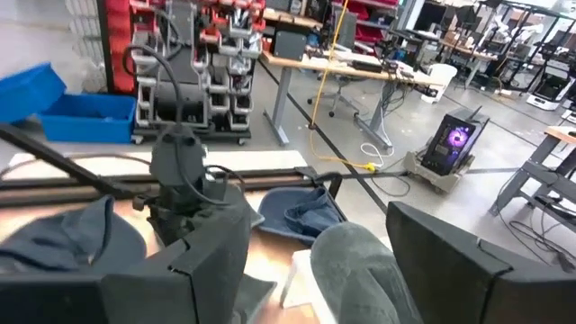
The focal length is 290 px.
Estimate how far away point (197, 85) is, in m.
0.414
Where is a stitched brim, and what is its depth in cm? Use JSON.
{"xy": [281, 198], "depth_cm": 71.5}
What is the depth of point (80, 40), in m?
2.244
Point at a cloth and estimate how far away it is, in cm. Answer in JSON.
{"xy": [57, 244], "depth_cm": 49.9}
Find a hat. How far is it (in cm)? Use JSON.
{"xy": [299, 211], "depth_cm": 68.7}
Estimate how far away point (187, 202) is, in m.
0.411
